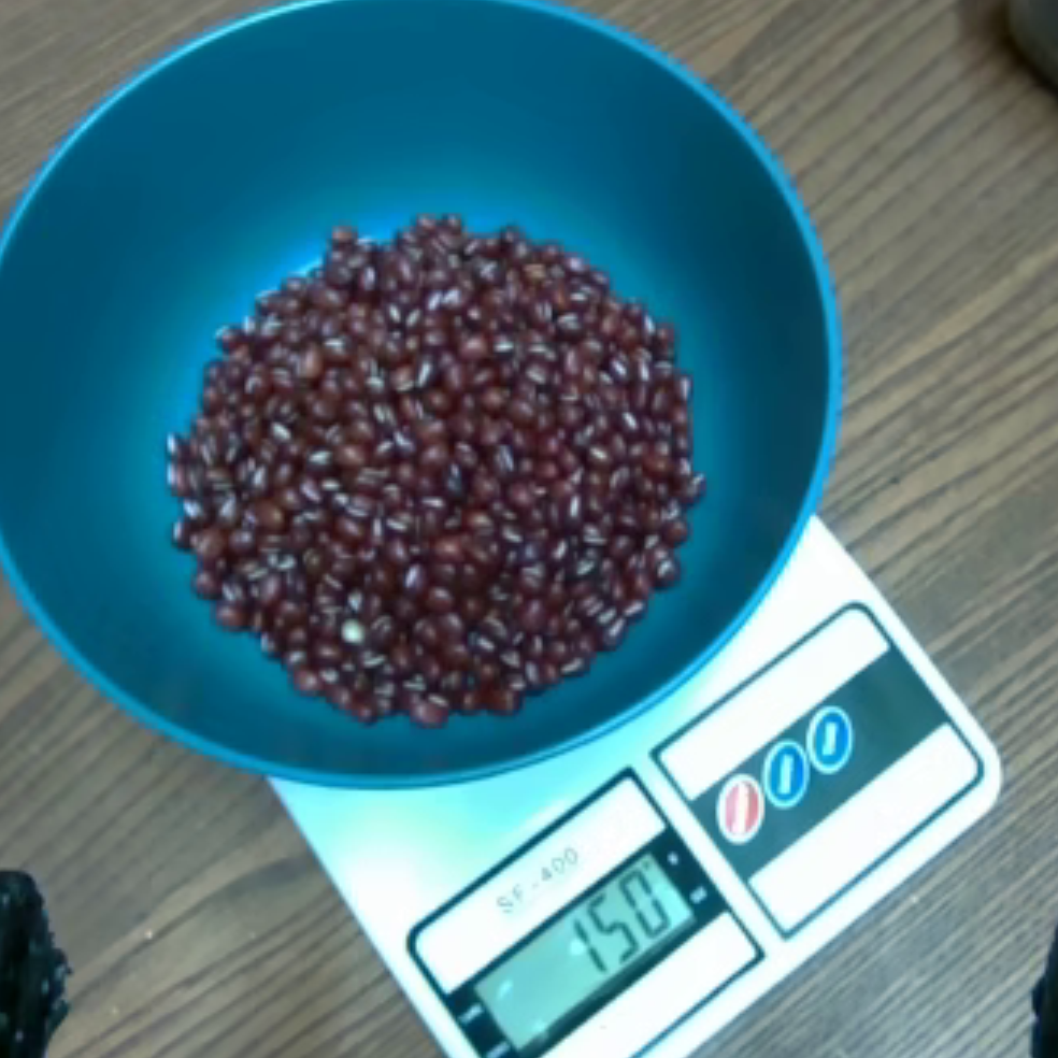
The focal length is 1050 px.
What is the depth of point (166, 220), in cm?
23.8
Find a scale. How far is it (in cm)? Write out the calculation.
Pixel: (588, 895)
Edge pixels: (397, 982), (912, 638)
Apparent size = sqrt((912 - 397)**2 + (982 - 638)**2) = 619 px
Actual size ~ 15.4 cm
Distance from the camera = focal length * actual size / apparent size = 1050 * 15.4 / 619 = 26.1 cm
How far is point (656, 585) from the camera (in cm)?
24.7
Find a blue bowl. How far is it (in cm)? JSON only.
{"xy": [375, 108], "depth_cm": 24.5}
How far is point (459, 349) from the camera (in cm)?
24.9
